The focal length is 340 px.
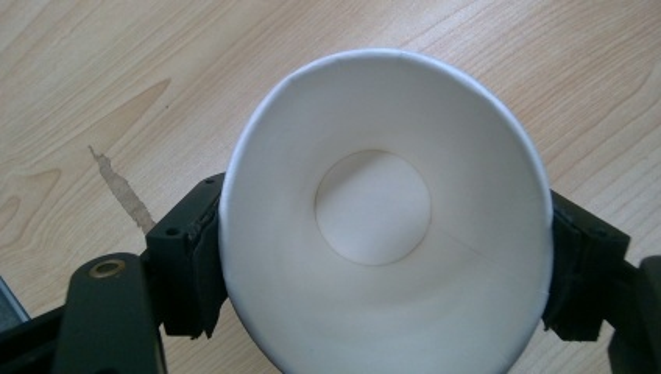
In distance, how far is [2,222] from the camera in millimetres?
169

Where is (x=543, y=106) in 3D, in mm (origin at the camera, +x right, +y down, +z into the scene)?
(103, -39, 163)

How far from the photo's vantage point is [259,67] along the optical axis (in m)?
0.169

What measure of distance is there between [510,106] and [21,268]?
25.4 cm

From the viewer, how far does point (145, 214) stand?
16.7 cm

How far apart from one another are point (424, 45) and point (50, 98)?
19.2 cm

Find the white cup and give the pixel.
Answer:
(382, 234)

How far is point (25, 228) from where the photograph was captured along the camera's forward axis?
168 millimetres

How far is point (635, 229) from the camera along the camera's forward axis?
15.8 centimetres

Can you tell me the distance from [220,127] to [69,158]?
0.079m

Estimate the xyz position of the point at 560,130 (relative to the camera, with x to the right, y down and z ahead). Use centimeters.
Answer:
(11.1, -2.8, 16.2)

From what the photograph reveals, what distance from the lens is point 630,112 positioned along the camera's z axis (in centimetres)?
16.1

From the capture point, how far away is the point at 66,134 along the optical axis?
0.170 m

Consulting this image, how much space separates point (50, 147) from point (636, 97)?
290 mm

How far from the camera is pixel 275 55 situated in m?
0.169
